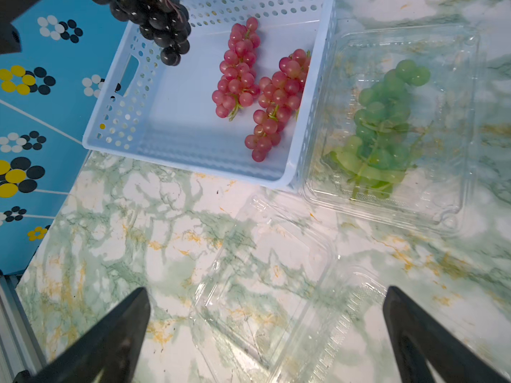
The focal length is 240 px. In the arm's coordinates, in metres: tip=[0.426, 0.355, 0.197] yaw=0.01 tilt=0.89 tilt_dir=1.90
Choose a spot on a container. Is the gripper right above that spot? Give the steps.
Container: pixel (405, 187)
Going straight down, the gripper lands at: (324, 277)
Gap right in the image ~ 0.089 m
Gap up in the image ~ 0.080 m
Image right, in the arm's axes = (cos(yaw), sin(yaw)) = (cos(0.01), sin(0.01)) = (1.000, 0.010)
Image up, in the arm's axes = (-sin(yaw), cos(yaw)) = (-0.010, 1.000)
Move = gap right * image right + gap up * image up = 0.089 * (1.000, 0.010) + 0.080 * (-0.010, 1.000) = (0.088, 0.081) m
Target = tip + move = (0.426, 0.355) + (0.088, 0.081) = (0.514, 0.436) m
Distance to move = sqrt(0.088**2 + 0.081**2) = 0.120 m
Lined up (within 0.02 m)? 0.120 >= 0.02, so no
